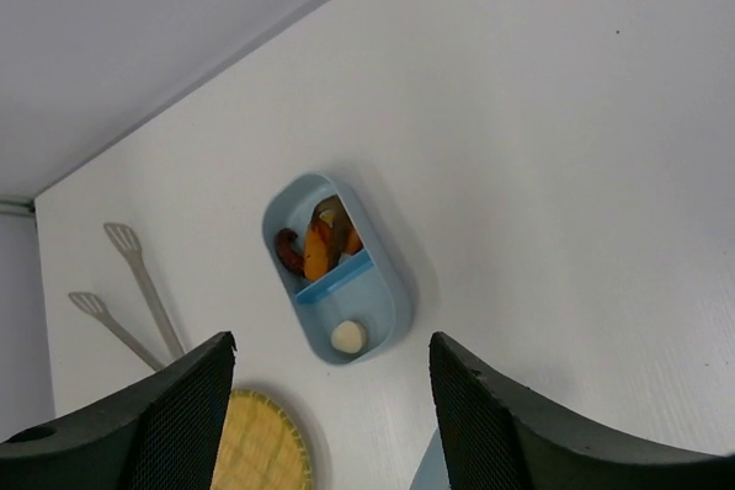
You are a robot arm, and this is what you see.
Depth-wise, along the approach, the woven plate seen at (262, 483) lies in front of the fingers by 81 mm.
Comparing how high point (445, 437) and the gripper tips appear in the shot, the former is lower.
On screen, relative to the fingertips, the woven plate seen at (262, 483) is lower.
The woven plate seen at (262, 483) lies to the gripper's left.
